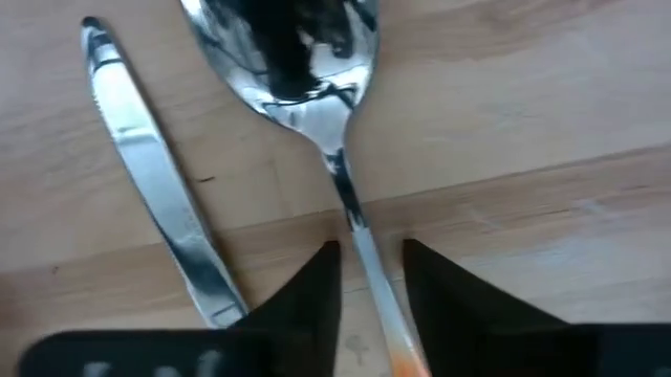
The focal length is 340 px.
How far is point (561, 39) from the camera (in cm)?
8.3
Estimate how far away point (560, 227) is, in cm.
10.1
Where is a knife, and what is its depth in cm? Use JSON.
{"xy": [157, 179], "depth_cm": 9.6}
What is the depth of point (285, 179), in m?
0.095
